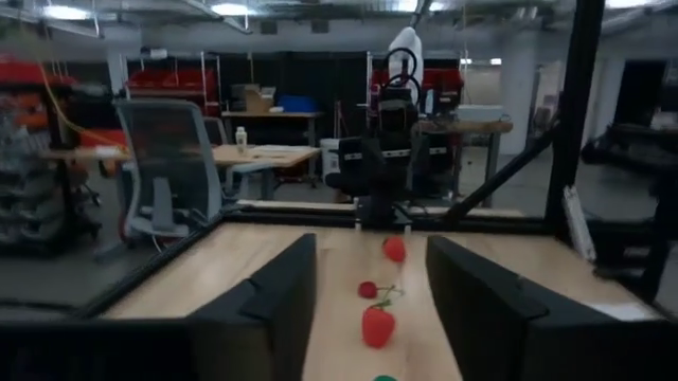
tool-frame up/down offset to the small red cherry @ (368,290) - Down: 24.3 cm
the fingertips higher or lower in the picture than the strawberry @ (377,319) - Higher
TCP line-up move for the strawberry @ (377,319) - Right: 3.1 cm, down: 21.4 cm
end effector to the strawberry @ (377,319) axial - 22.3 cm
